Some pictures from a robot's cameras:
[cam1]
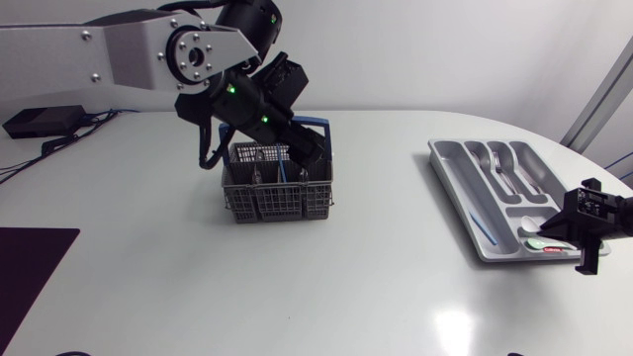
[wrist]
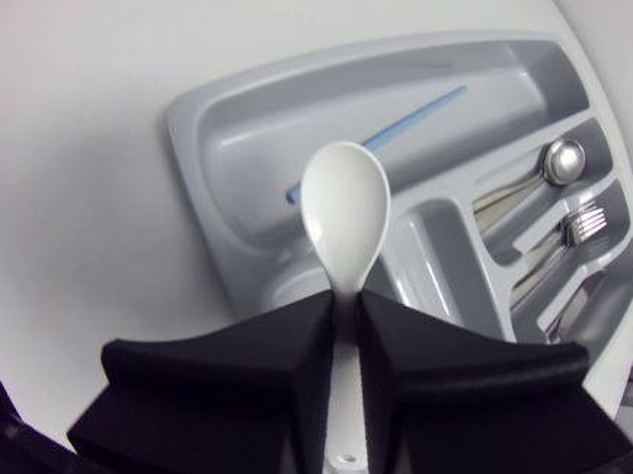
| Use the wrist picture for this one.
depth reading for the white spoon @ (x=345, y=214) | 0.093 m |
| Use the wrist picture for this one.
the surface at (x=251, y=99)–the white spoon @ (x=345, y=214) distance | 0.093 m |
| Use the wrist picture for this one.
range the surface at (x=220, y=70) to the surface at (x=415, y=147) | 0.136 m |
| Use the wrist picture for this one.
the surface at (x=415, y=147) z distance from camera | 0.209 m |
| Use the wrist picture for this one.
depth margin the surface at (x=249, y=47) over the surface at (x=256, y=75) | 0.040 m |
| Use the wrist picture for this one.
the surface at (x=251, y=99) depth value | 0.151 m |
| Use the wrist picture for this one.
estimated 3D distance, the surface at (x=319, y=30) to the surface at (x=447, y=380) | 0.229 m |
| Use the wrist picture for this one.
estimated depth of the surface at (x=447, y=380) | 0.041 m |
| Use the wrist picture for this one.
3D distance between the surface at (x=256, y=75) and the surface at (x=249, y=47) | 0.061 m |
